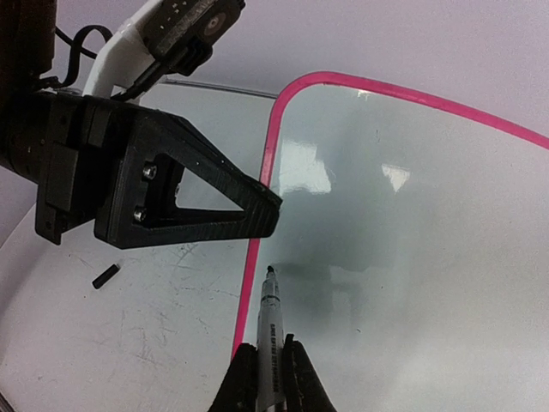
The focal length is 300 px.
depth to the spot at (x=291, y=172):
13.8 cm
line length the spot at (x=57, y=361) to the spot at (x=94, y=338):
6.8 cm
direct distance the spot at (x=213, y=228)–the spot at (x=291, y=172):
4.5 cm
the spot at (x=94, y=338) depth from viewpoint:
29.8 cm
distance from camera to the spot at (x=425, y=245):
12.7 cm
